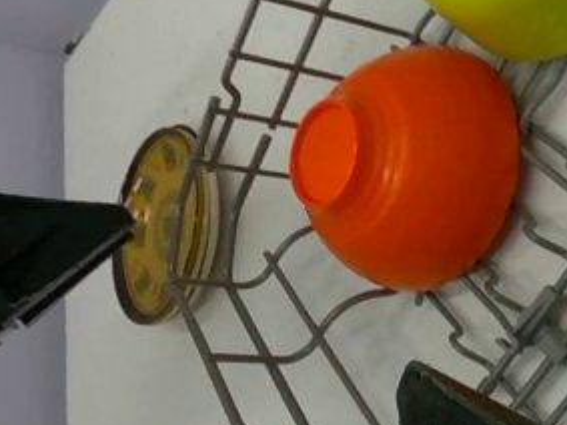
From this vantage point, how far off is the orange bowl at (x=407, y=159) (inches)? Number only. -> 12.3
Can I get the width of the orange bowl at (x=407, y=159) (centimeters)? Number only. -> 9.5
